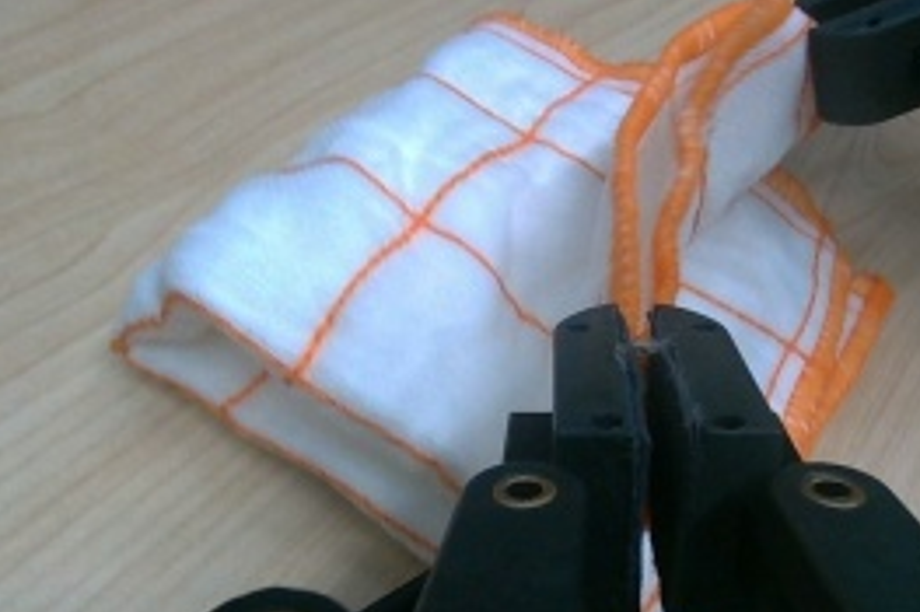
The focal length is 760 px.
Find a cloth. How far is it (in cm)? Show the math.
Position in the image: (550, 180)
Endpoints: (148, 371), (806, 191)
Apparent size = √((806 − 148)² + (371 − 191)²) = 682 px
Actual size ≈ 16.6 cm
Depth = focal length × actual size ÷ apparent size = 760 × 16.6 ÷ 682 = 18.5 cm
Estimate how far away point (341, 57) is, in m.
0.233
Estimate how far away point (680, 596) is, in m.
0.079
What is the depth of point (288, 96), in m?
0.218
